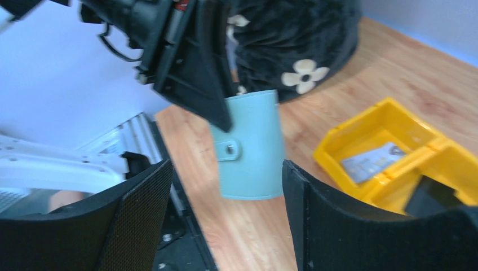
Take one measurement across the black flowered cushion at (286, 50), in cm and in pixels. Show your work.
Real size ≈ 29.4 cm
Edge pixels: (235, 50), (354, 50)
Size in the image = 354 - 235 = 119 px
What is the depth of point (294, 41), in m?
0.50
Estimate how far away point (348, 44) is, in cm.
55.3
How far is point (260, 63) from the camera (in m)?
0.56
